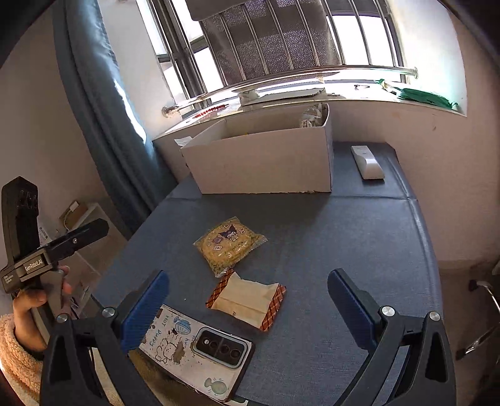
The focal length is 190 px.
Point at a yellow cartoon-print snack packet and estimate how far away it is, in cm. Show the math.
Location: (230, 245)
Edges: (206, 259), (248, 228)
Span in pixels = sqrt((248 - 206)**2 + (259 - 228)**2) = 52 px
Physical span ~ 7.7 cm
Depth = focal length * physical span / span in pixels = 190 * 7.7 / 52 = 28.1 cm
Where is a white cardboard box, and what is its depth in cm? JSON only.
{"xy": [266, 165], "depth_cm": 32.3}
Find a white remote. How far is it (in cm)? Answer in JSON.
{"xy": [367, 162], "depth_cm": 30.2}
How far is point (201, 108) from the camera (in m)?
1.09
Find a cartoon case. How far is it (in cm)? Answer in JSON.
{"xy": [197, 347], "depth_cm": 16.9}
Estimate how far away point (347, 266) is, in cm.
20.3
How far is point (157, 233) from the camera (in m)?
0.37
